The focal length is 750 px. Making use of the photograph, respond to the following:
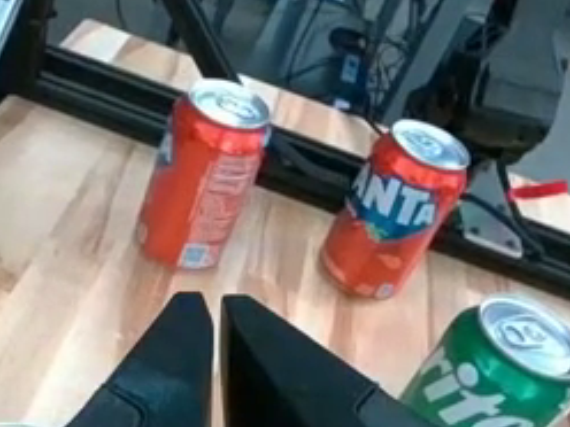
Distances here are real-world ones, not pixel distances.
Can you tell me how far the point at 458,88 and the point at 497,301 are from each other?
0.22 m

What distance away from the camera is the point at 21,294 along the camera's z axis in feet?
1.46

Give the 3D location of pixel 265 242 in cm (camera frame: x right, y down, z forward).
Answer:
(-1.7, 2.2, 57.7)

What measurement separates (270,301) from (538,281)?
0.25m

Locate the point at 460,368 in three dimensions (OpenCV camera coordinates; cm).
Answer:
(8.3, 7.5, 38.1)

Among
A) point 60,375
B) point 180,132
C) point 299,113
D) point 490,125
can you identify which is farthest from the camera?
point 299,113

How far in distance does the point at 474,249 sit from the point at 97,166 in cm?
31.4

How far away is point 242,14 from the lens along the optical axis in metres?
2.87

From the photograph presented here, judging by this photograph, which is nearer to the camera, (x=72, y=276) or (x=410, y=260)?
(x=72, y=276)

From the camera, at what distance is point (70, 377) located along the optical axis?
1.349 ft

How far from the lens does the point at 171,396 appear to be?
7.2cm

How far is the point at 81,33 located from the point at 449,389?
0.53m

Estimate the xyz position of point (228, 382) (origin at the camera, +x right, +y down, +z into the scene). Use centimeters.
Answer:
(-0.7, 2.1, 9.6)

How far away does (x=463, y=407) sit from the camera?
38.2 centimetres

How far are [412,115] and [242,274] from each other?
0.19m

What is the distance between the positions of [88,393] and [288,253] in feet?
0.69

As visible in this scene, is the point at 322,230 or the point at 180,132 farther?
the point at 322,230

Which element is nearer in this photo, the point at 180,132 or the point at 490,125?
the point at 180,132

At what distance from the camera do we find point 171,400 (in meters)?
0.07

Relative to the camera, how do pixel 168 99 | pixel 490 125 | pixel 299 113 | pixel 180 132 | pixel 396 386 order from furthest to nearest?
pixel 299 113 > pixel 168 99 > pixel 490 125 > pixel 396 386 > pixel 180 132

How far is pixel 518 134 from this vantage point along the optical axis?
57.5 cm

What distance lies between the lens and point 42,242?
48.7cm

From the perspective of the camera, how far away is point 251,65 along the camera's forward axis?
2.48 m
